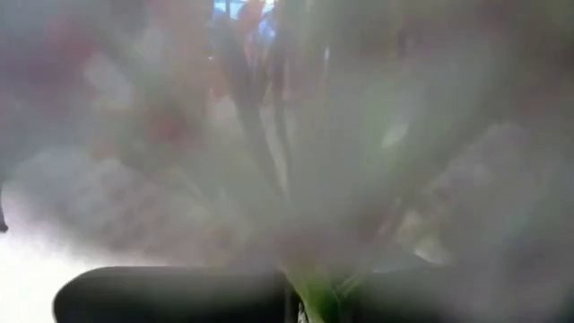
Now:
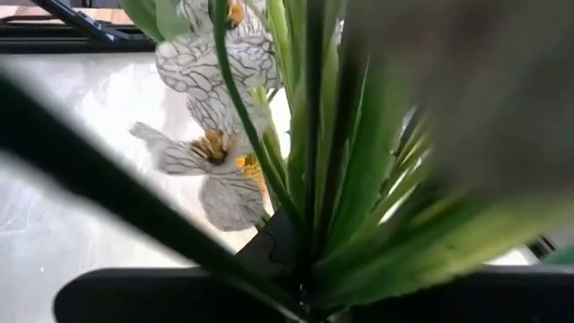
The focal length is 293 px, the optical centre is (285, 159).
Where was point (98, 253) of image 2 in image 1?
out of view
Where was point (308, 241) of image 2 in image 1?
on the gripper
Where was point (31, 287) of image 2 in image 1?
out of view
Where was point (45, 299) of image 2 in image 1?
out of view
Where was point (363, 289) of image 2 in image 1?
on the gripper
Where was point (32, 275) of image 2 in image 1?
out of view
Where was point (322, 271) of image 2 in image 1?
on the gripper
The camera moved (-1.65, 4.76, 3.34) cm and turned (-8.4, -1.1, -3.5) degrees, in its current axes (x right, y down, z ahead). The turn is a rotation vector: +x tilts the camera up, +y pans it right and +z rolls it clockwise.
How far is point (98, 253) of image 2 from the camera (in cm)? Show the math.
In image 1: out of view, so can't triangulate
Depth by eye ≈ 28.6 cm
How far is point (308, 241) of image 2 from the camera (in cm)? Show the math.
In image 1: it moves with the camera, so can't triangulate
Depth by eye ≈ 7.6 cm
